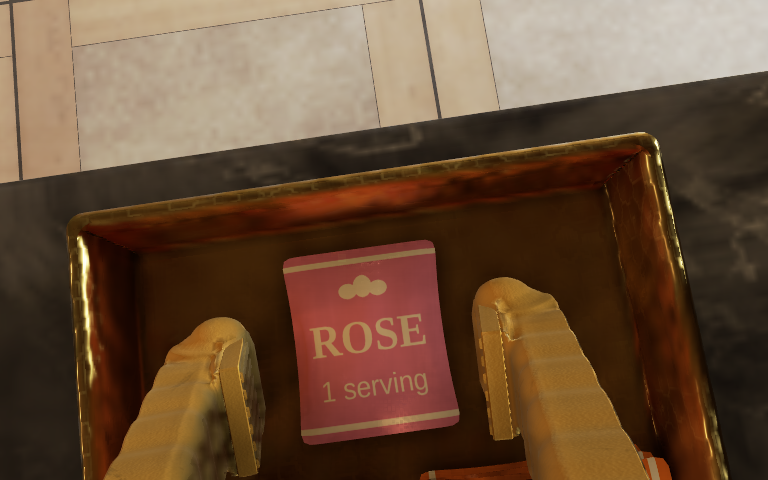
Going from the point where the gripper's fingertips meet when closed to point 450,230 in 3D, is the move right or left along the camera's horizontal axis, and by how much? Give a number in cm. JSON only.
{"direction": "right", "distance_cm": 3.1}

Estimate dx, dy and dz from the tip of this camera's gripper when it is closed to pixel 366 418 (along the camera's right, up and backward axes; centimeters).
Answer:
(-0.1, -2.6, -2.7)

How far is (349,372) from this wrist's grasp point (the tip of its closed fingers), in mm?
30

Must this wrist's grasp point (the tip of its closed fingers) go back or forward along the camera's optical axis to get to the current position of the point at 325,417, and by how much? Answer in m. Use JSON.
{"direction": "forward", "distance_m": 0.028}

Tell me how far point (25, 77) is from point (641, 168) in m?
1.10

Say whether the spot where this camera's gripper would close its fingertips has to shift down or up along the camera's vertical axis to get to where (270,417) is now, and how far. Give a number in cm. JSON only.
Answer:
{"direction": "down", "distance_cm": 2.7}

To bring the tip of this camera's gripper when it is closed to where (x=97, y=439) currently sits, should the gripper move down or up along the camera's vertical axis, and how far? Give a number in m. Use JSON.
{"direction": "down", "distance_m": 0.023}

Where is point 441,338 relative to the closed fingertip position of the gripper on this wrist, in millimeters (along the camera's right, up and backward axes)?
(27, 3, -32)

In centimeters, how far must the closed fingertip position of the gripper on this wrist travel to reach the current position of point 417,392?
3.6

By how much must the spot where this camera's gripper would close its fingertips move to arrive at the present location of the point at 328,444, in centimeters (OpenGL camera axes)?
(-1.5, -3.6, -3.1)

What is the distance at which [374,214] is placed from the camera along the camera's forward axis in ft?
0.90

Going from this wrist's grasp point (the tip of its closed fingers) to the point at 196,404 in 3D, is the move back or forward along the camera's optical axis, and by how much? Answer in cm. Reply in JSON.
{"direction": "back", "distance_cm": 5.2}

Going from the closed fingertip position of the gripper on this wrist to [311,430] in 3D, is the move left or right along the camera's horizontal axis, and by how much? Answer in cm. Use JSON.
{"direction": "left", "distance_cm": 2.1}

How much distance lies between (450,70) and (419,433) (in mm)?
890

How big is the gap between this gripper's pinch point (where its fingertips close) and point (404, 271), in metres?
0.05

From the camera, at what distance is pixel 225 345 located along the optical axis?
21.3cm

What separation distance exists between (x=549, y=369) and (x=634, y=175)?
107 millimetres

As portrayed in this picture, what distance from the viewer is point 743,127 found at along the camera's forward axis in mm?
284

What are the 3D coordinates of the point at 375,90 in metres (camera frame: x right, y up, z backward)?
(-0.013, 0.230, -1.080)

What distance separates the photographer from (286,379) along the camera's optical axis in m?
0.27
